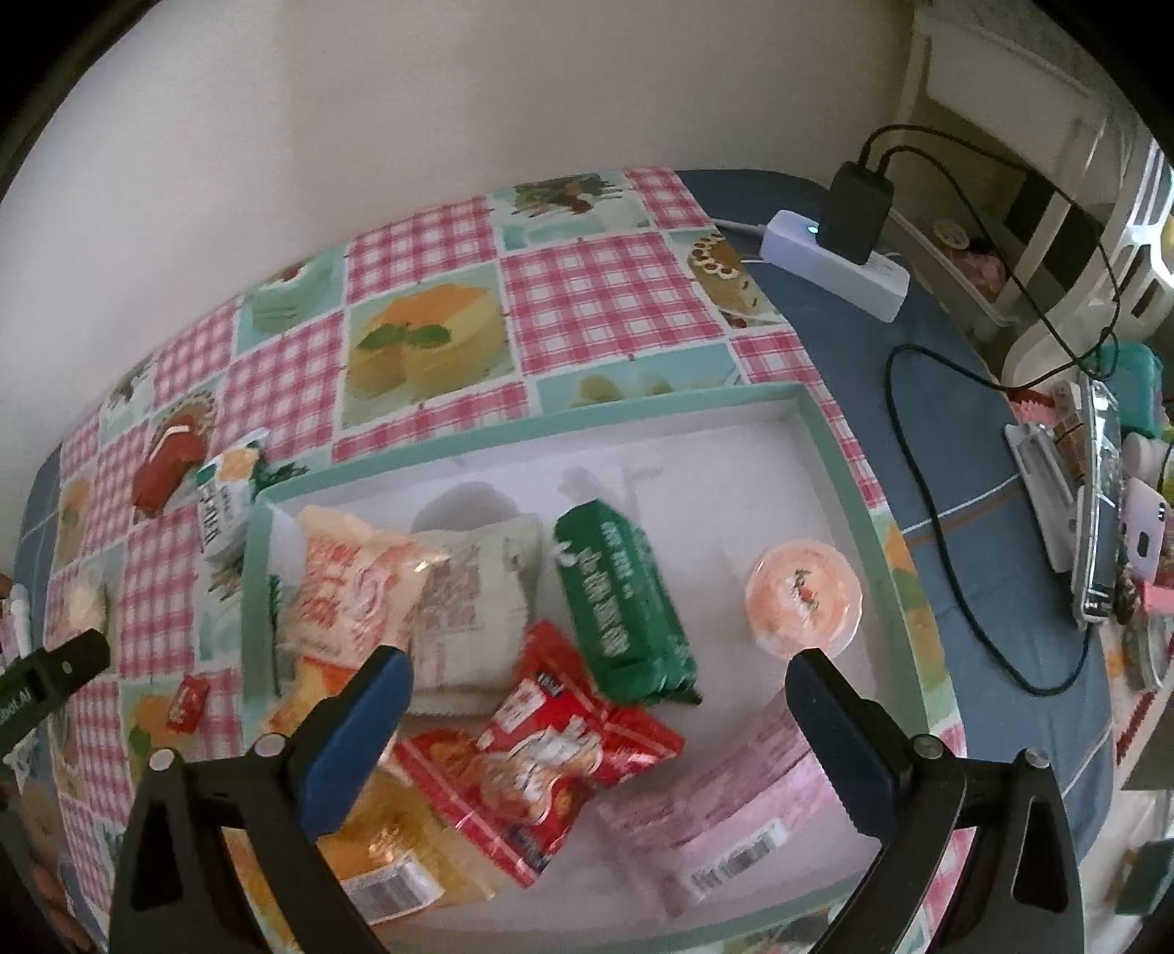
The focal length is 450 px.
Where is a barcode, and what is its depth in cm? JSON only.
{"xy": [772, 836], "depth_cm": 12.0}
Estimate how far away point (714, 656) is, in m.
0.181
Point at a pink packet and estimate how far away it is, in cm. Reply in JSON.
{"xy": [695, 836], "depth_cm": 12.0}
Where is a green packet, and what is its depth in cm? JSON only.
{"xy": [629, 634], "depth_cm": 14.2}
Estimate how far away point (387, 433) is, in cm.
23.8
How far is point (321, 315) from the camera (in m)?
0.280
